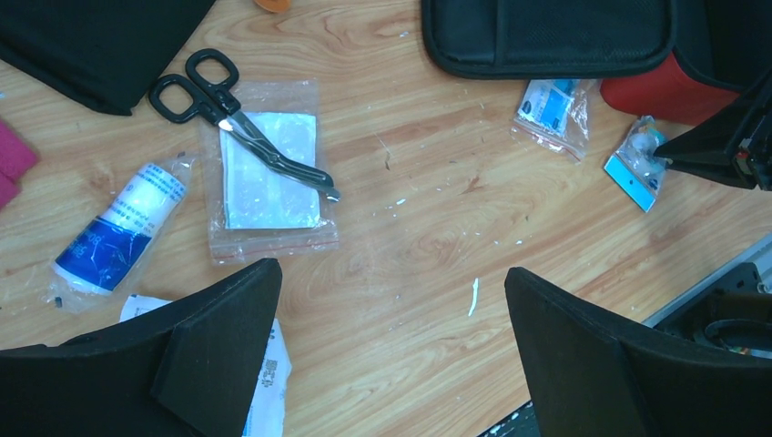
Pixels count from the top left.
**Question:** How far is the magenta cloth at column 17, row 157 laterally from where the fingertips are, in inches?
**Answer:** 8.8 in to the left, roughly.

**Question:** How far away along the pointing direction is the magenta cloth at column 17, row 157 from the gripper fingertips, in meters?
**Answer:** The magenta cloth at column 17, row 157 is 0.092 m ahead.

